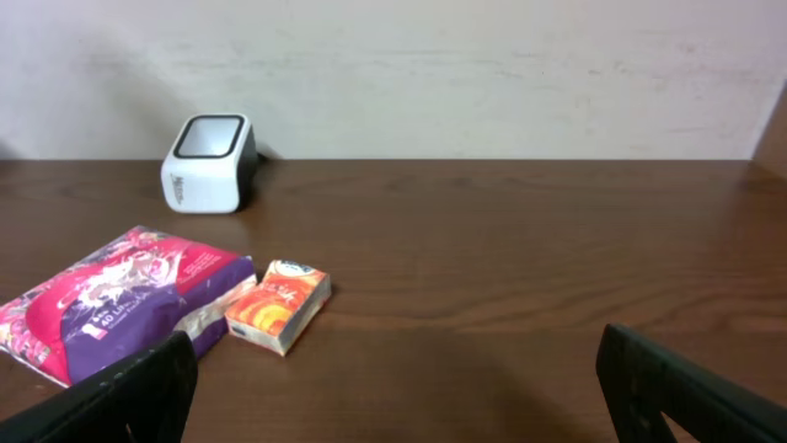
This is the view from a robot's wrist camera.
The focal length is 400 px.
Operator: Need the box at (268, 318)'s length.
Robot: 7.1 cm
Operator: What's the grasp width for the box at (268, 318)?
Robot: 4.8 cm
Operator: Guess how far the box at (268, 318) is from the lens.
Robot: 29.1 cm
